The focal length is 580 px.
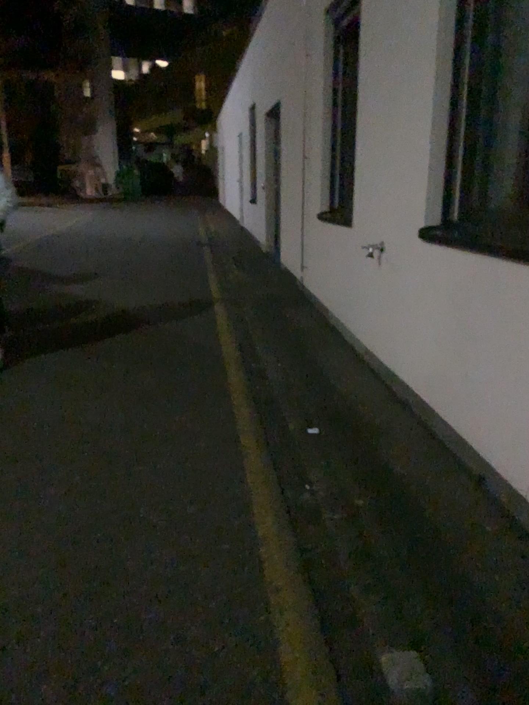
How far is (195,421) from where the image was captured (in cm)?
331

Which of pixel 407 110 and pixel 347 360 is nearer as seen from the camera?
pixel 407 110

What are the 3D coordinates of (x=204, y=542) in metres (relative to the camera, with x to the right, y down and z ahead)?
(-0.23, 0.76, 2.25)

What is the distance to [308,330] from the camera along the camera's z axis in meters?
4.92

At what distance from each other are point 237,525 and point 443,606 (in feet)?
2.78

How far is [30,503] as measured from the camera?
247 centimetres

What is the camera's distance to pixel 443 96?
292cm

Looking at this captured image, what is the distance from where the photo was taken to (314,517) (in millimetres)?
2418

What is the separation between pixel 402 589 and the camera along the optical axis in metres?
1.97

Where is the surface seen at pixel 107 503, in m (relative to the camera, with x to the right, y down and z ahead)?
(-0.67, 0.68, 2.48)

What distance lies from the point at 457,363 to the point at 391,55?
1.89m

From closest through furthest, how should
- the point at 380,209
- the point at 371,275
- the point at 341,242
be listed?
the point at 380,209 < the point at 371,275 < the point at 341,242

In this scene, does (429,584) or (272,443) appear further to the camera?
(272,443)

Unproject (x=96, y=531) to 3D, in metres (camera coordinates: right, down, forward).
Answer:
(-0.66, 0.74, 2.29)

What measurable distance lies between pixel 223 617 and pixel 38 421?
1845mm

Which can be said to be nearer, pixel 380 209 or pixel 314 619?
pixel 314 619

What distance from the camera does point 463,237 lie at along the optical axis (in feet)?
8.65

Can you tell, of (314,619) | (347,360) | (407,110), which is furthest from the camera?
(347,360)

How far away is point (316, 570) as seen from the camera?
2104mm

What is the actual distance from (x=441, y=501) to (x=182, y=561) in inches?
43.1

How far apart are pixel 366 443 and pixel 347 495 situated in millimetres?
509

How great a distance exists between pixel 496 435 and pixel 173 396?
1959mm

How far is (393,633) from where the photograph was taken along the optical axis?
1.79 meters
